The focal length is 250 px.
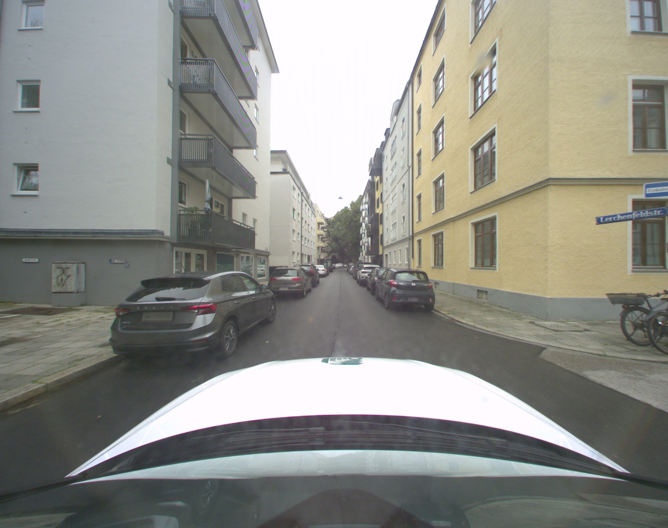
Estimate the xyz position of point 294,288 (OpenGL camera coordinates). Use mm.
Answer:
(-2009, -1176, -11384)

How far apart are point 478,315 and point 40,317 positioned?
1233 centimetres

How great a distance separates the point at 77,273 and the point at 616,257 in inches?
639

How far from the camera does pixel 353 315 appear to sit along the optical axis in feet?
25.4

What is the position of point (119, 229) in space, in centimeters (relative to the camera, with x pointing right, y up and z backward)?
(-729, 110, -830)

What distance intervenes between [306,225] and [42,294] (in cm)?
3647

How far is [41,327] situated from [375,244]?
110 ft

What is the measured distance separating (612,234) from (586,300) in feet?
6.51

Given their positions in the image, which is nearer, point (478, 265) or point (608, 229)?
point (608, 229)

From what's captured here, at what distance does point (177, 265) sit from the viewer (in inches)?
377

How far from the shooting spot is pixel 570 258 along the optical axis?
7041mm

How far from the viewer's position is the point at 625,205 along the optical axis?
7.01 meters

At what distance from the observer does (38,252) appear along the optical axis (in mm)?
8305

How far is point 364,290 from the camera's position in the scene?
15.1 m

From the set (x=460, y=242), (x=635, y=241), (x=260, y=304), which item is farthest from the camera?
(x=460, y=242)

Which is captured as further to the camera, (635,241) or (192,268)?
(192,268)

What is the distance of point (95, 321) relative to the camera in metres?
6.43

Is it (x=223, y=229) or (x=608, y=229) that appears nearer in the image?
(x=608, y=229)

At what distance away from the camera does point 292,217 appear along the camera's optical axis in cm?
3190

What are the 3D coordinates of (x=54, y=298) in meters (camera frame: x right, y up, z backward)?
(-9.12, -1.14, -8.02)

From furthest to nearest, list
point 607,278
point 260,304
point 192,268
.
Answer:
point 192,268
point 607,278
point 260,304

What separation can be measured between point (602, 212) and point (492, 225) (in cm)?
315

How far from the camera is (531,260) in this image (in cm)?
766
